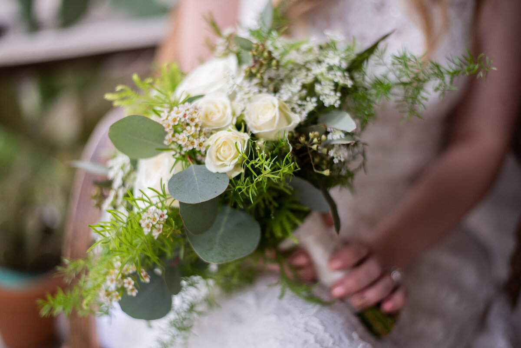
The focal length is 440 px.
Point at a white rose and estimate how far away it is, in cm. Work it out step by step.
Position in the image: (207, 77)
Endpoints: (175, 95), (236, 61)
Size in the image = √((236 − 175)² + (95 − 61)²) = 70 px
Physical size ≈ 7.5 cm
Depth = focal length × physical size / size in the image = 440 × 7.5 / 70 = 47.1 cm
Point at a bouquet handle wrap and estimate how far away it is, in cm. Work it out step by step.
Position in the image: (328, 277)
Endpoints: (302, 223), (385, 335)
Size in the image = √((385 − 302)² + (335 − 223)²) = 139 px
Physical size ≈ 17.9 cm
Depth = focal length × physical size / size in the image = 440 × 17.9 / 139 = 56.7 cm
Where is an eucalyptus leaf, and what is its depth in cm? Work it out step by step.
Position in the image: (227, 237)
Endpoints: (195, 251), (258, 224)
Size in the image = √((258 − 195)² + (251 − 224)²) = 69 px
Physical size ≈ 6.9 cm
Depth = focal length × physical size / size in the image = 440 × 6.9 / 69 = 44.0 cm
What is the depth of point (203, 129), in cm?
42.5
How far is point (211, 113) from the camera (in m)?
0.426
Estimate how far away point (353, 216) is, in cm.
74.4
